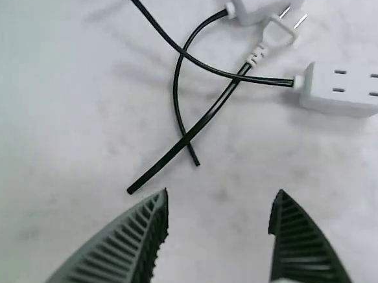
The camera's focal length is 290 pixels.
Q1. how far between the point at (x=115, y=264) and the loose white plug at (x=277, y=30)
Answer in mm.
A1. Around 174 mm

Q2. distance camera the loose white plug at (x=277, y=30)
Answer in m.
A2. Around 0.20 m

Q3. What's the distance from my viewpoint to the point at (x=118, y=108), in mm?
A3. Around 203 mm

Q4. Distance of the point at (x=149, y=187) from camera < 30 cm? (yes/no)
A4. Yes

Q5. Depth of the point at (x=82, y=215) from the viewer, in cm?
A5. Around 20 cm

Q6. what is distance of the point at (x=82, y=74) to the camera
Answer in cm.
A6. Around 21 cm

